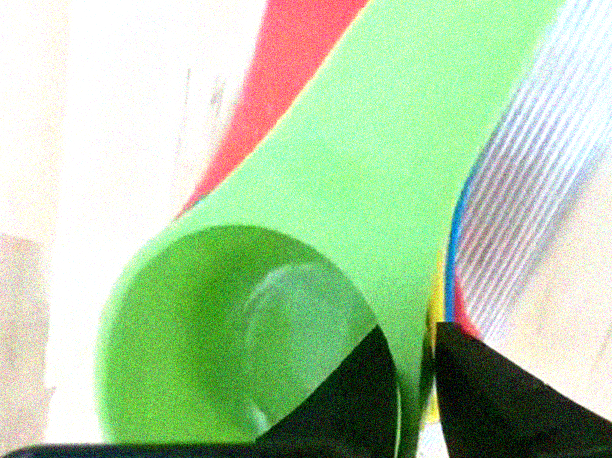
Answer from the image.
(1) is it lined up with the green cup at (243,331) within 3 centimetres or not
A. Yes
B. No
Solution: B. No
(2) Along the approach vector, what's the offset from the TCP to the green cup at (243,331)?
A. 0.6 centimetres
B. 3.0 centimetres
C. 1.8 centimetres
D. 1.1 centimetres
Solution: B. 3.0 centimetres
